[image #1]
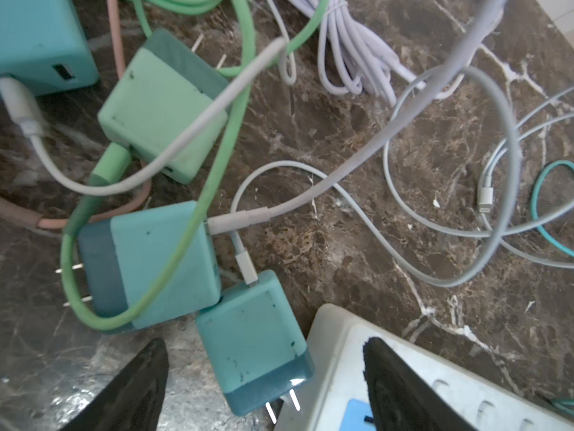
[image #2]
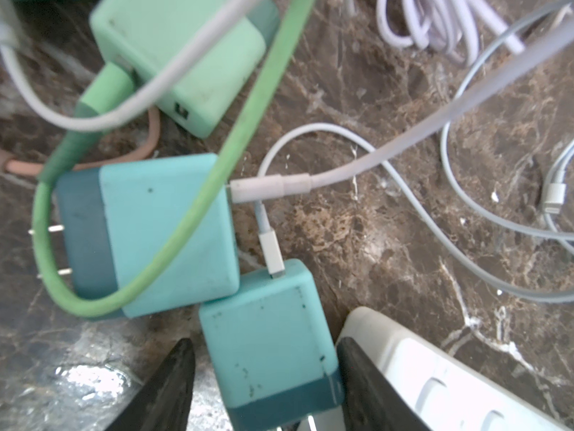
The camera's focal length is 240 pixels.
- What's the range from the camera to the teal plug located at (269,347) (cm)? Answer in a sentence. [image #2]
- The depth of the teal plug located at (269,347) is 7.6 cm.
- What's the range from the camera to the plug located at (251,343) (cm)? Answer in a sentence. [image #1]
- The plug located at (251,343) lies at roughly 10.1 cm from the camera.
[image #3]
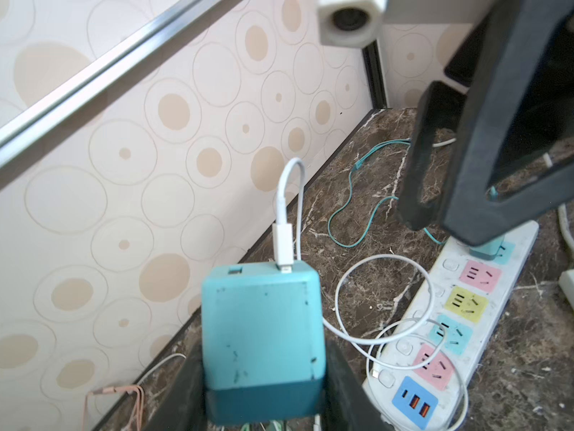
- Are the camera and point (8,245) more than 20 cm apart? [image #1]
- No
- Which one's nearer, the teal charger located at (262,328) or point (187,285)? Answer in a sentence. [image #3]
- Of the teal charger located at (262,328) and point (187,285), the shallower in depth is the teal charger located at (262,328).
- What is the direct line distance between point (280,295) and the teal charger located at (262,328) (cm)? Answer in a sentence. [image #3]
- The straight-line distance between point (280,295) and the teal charger located at (262,328) is 1.1 cm.
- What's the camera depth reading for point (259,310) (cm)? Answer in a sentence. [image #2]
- By my estimate, point (259,310) is 7.6 cm from the camera.
